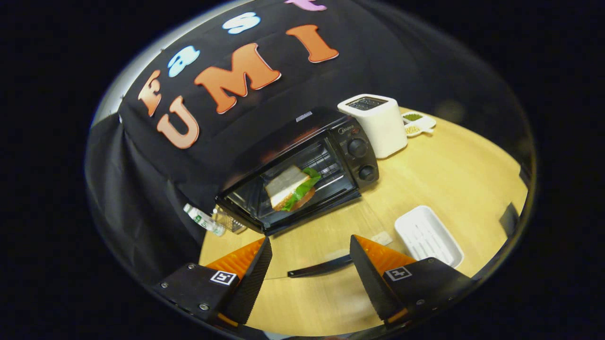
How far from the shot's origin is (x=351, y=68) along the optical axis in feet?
1.718

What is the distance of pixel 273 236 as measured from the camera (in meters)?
0.376

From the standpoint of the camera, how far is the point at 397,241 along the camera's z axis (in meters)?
0.229

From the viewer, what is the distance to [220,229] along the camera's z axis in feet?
1.582

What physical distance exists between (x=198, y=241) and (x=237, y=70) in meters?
1.061

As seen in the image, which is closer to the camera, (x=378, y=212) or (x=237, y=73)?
(x=378, y=212)

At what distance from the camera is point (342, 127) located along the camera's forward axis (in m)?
0.243

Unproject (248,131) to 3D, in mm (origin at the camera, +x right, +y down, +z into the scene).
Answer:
(-274, -241, 660)

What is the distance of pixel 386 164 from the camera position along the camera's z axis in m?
0.373

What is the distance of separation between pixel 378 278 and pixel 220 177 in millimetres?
913

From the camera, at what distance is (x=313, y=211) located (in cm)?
34.6

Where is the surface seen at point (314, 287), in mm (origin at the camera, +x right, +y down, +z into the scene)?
(15, 255, 230)

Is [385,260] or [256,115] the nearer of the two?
[385,260]

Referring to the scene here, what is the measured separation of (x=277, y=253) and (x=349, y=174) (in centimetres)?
27.4

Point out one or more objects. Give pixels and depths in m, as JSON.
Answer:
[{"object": "bottle", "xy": [204, 220], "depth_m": 0.440}, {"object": "toaster oven", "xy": [302, 172], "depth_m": 0.307}]

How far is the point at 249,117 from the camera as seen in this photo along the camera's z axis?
0.618 m

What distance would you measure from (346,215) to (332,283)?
0.173m
